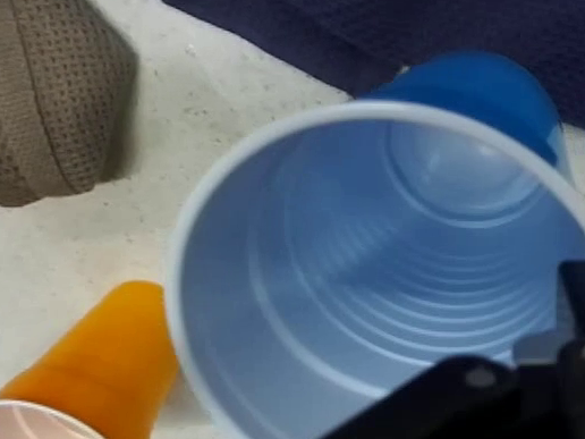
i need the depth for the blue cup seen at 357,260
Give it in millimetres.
Roughly 229 millimetres.
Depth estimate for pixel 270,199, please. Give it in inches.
7.9 inches from the camera.
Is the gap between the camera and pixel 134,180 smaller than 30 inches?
yep
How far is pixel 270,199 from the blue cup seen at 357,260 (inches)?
It comes to 1.6 inches.
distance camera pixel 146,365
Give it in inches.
Around 18.6 inches.
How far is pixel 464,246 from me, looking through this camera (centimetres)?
24.6 centimetres.
